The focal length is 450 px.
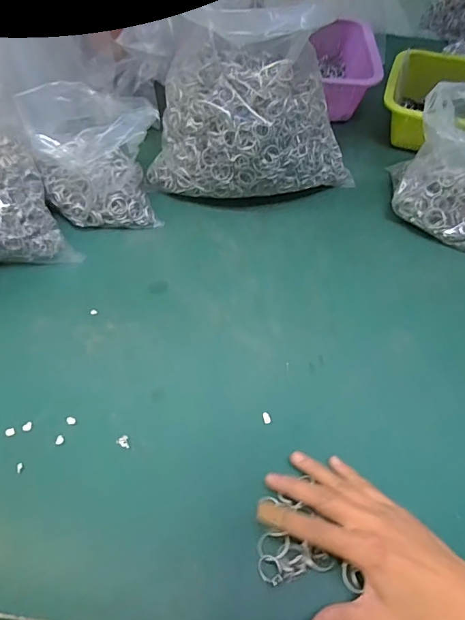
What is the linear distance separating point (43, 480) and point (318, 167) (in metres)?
0.454

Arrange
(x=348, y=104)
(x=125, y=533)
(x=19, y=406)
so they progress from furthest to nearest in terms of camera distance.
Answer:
1. (x=348, y=104)
2. (x=19, y=406)
3. (x=125, y=533)

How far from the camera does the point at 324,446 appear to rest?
0.392m

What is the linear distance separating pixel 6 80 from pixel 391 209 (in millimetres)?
483

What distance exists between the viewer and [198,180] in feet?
1.776

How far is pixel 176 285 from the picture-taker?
501mm

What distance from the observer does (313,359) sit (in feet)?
1.467

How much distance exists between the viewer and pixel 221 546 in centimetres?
35.4

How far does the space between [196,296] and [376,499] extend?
0.263 meters

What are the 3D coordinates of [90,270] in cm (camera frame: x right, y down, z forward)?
(-16.1, -4.4, 51.0)

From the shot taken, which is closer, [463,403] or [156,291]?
[463,403]

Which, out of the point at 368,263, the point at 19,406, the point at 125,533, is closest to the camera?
the point at 125,533

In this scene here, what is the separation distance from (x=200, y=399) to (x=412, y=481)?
0.639 ft

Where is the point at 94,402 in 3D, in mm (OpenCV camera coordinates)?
(-127, 85, 413)

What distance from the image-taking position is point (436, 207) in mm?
533

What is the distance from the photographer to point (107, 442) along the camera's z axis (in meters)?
0.390

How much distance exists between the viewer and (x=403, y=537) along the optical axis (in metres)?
0.314

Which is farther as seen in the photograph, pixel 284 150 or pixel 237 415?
pixel 284 150

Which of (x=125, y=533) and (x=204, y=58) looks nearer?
(x=125, y=533)

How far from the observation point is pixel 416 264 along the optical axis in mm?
533

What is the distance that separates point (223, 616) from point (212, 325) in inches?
9.85

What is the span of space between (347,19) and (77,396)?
71.3cm

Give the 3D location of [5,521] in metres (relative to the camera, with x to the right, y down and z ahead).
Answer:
(-0.176, 0.164, 0.349)
